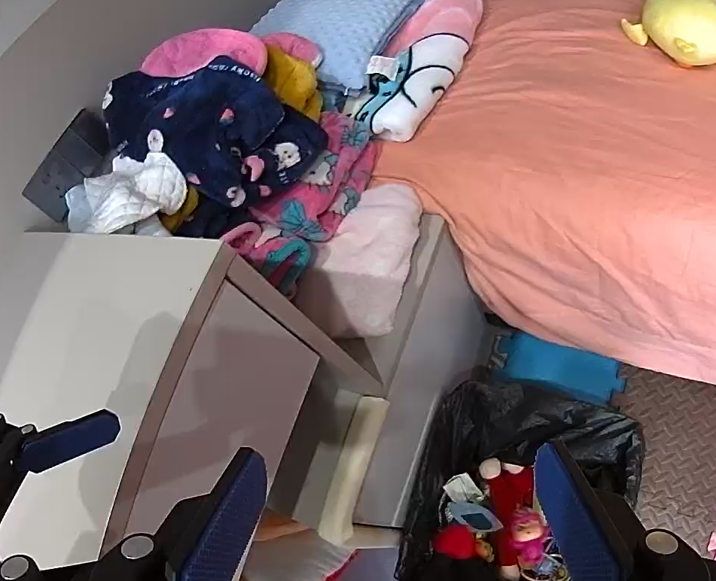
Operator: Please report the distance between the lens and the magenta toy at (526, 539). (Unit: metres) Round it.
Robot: 0.60 m or so.
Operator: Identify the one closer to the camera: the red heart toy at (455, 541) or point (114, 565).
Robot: The nearer one is point (114, 565).
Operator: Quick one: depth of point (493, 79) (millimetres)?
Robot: Estimated at 664 mm.
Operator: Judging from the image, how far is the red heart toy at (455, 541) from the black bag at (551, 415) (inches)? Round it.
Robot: About 10 in, straight-line.
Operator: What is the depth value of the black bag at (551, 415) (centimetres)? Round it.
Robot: I'd estimate 62 cm.
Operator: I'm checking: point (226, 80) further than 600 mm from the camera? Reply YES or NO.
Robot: NO
